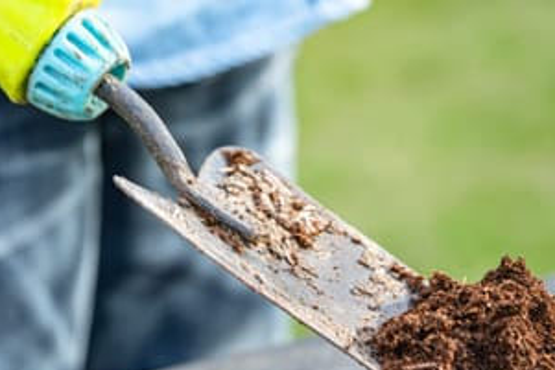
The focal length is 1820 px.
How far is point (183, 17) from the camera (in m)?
0.738
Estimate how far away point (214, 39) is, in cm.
74.5
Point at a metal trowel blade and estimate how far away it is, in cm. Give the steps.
Pixel: (292, 251)
Endpoints: (115, 177), (395, 313)
Apparent span = sqrt((395 - 115)^2 + (313 - 177)^2) = 311 px
Physical span: about 10.3 cm
Depth = focal length * physical span / apparent span = 1820 * 10.3 / 311 = 60.3 cm
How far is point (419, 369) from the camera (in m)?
0.569
